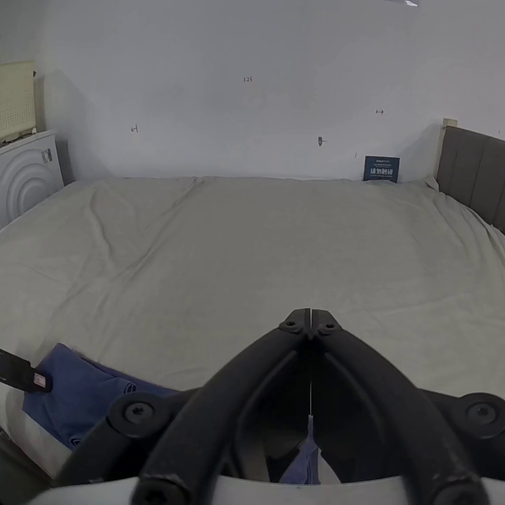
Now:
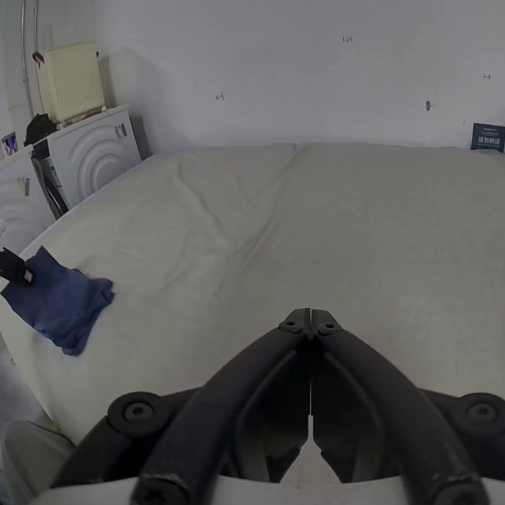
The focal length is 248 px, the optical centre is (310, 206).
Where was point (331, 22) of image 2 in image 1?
[235, 62]
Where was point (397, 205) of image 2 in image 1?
[260, 237]
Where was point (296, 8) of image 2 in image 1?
[205, 47]
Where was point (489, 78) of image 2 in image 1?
[383, 113]
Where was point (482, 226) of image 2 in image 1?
[336, 254]
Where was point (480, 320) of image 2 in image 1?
hidden
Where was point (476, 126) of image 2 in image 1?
[368, 159]
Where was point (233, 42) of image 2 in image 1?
[149, 77]
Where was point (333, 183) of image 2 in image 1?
[214, 216]
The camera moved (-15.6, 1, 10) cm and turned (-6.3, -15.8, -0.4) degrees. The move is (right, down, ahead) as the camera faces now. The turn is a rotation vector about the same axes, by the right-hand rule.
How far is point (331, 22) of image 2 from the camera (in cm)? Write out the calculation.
Match in image 1: (235, 62)
Lens distortion: too large to triangulate
Estimated depth ≈ 85.0 cm
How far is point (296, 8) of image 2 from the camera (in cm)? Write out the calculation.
Match in image 1: (205, 47)
Lens distortion: too large to triangulate
Estimated depth ≈ 84.4 cm
